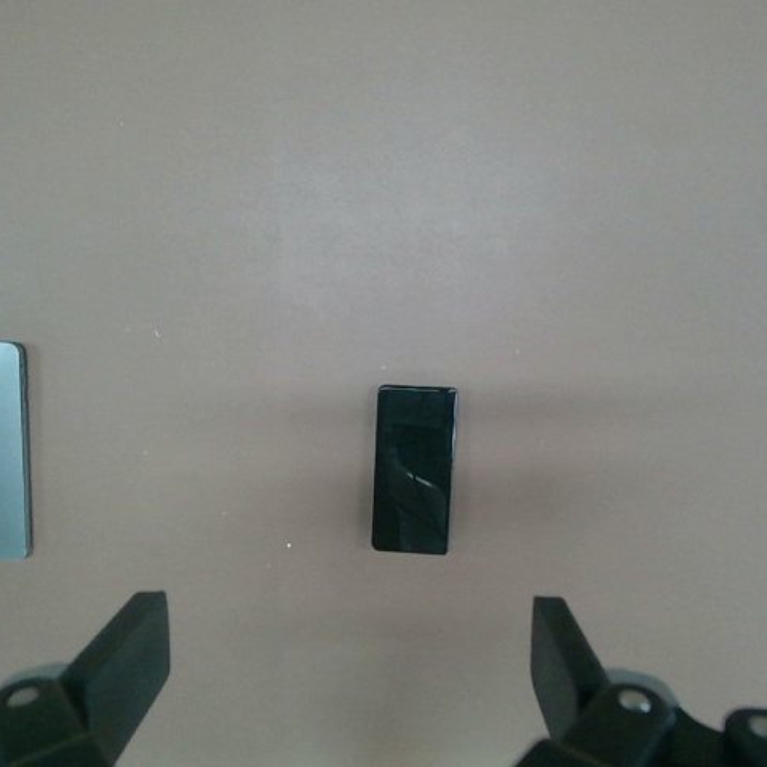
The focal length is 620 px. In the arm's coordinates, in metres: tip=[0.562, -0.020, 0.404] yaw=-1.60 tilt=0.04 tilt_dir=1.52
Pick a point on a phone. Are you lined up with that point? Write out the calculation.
Phone: at (416, 422)
Spot straight below the gripper: (399, 401)
Error right in the picture ≈ 0.016 m
Error up in the picture ≈ -0.021 m
Picture right, in the arm's axes = (cos(yaw), sin(yaw)) = (cos(-1.60), sin(-1.60)) = (-0.029, -1.000)
Picture up, in the arm's axes = (-sin(yaw), cos(yaw)) = (1.000, -0.029)
Move = error right × picture right + error up × picture up = 0.016 × (-0.029, -1.000) + (-0.021) × (1.000, -0.029) = (-0.021, -0.015) m
Goal = tip + move = (0.562, -0.020) + (-0.021, -0.015) = (0.541, -0.035) m
Length of the move = √((-0.021)² + (-0.015)²) = 0.026 m
Lined up (within 0.02 m)? 0.026 ≥ 0.02, so no
